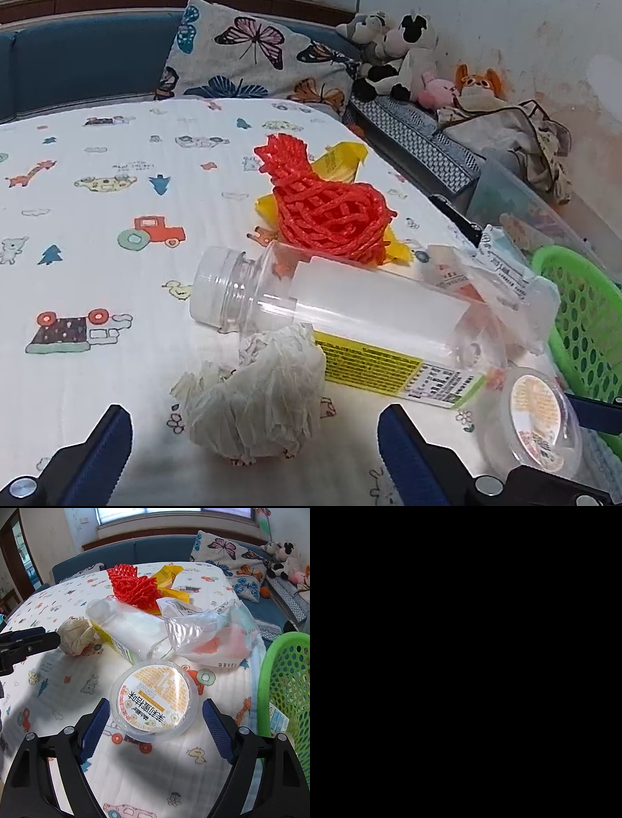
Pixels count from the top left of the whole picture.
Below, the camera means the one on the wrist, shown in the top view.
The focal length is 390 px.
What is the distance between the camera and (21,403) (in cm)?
12.9

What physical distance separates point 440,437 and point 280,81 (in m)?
1.079

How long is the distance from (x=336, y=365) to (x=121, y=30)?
3.715 ft

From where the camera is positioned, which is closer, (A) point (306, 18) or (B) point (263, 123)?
(B) point (263, 123)

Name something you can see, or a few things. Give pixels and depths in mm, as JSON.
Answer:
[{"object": "crumpled tissue", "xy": [254, 400], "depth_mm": 121}]

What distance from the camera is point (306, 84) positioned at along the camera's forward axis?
111.2 centimetres

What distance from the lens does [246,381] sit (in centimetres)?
12.5

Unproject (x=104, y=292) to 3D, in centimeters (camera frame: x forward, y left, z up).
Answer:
(19.3, 11.5, -2.0)

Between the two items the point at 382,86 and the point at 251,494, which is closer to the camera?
the point at 251,494

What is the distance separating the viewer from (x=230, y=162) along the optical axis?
34.0 centimetres

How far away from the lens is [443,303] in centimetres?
20.9

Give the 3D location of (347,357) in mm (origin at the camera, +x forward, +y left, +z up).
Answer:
(172, -18, -47)

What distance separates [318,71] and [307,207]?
1.077 meters

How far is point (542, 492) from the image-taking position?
0.072 metres

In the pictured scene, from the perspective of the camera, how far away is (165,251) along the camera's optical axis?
0.231 meters

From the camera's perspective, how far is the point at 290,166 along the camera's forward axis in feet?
0.646

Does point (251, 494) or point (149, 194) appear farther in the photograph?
point (149, 194)

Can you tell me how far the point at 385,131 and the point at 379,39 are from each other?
370 mm
